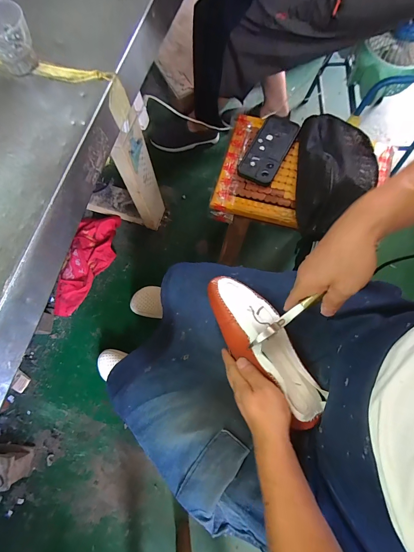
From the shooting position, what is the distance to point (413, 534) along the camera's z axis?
0.202 meters

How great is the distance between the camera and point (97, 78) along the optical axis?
385mm

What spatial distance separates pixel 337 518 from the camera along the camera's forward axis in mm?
299

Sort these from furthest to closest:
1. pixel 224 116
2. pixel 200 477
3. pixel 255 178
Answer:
pixel 224 116, pixel 255 178, pixel 200 477

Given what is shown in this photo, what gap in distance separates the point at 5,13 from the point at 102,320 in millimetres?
814

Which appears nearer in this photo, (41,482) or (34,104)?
(34,104)

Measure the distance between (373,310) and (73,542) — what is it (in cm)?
110.0

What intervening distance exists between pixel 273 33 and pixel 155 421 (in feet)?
3.064

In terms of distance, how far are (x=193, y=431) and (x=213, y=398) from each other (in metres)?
0.060

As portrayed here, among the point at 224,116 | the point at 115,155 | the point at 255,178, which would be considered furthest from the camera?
the point at 224,116

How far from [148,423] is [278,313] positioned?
0.275 metres

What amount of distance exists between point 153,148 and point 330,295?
1.124 metres

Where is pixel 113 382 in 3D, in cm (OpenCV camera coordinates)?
(-17.1, 19.6, 47.3)

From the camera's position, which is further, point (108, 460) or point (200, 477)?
point (108, 460)

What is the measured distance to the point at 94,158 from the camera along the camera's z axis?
38.0 centimetres

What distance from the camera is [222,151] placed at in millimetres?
1238

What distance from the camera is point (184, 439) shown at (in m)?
0.386

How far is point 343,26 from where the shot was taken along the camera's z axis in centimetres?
70.2

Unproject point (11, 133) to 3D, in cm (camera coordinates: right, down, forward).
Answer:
(-25.0, -17.9, 36.5)

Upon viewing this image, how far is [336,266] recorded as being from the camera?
299 mm

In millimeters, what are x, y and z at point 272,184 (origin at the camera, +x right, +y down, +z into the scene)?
(141, -191, 617)

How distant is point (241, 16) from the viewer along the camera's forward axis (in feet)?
2.436

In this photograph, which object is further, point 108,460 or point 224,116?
point 224,116
